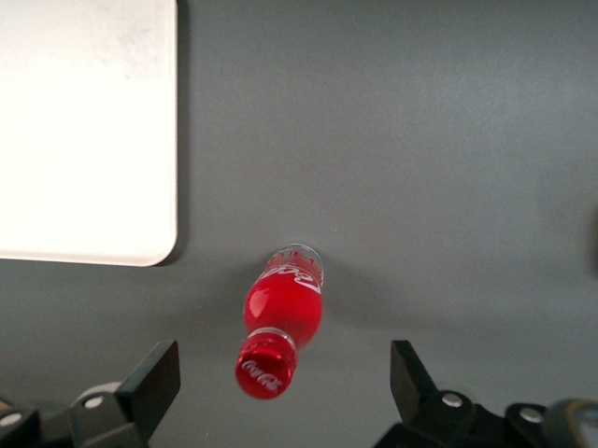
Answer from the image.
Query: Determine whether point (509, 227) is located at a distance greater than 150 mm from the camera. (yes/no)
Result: yes
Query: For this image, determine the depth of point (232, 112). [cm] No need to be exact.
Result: Approximately 33 cm.
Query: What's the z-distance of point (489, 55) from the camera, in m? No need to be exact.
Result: I'd estimate 0.31 m.
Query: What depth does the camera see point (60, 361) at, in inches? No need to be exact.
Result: Approximately 15 in.
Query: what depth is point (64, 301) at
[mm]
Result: That's 360 mm.
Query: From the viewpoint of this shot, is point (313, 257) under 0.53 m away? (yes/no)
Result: yes
